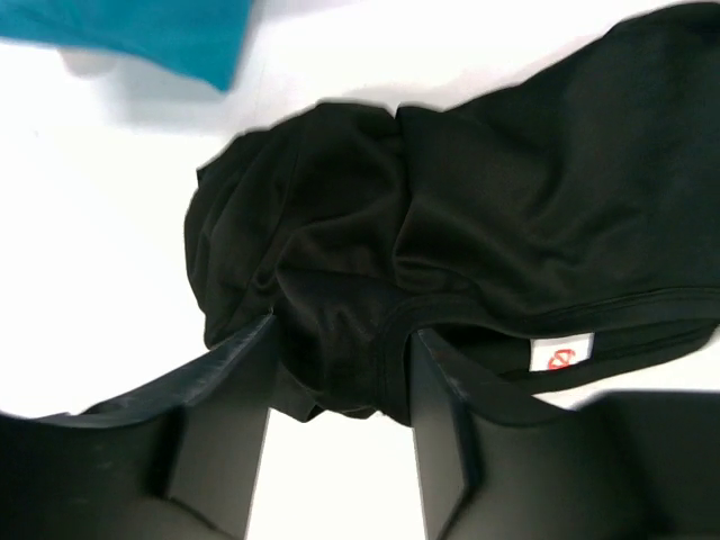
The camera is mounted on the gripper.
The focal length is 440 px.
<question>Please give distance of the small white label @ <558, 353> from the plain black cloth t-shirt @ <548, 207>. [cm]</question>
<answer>7.0 centimeters</answer>
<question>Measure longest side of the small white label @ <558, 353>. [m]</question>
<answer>0.029 meters</answer>
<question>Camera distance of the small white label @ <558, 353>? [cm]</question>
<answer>21.0 centimeters</answer>
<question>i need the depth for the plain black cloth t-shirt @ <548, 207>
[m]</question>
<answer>0.198 meters</answer>
